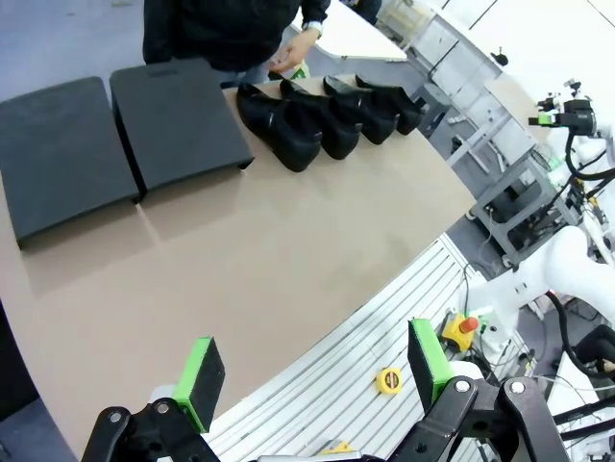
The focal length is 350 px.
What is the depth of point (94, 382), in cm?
38.7
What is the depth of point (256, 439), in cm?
56.8
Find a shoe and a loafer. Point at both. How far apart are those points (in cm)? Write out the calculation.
Shoe: pixel (281, 122), depth ≈ 70.1 cm
Loafer: pixel (356, 101), depth ≈ 80.7 cm
Offset across the image ≈ 19.7 cm
Depth offset = 80.7 - 70.1 = 10.6 cm
Straight-line distance = sqrt(offset across the image^2 + depth offset^2) = sqrt(19.7^2 + 10.6^2) = 22.4 cm
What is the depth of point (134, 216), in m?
0.538
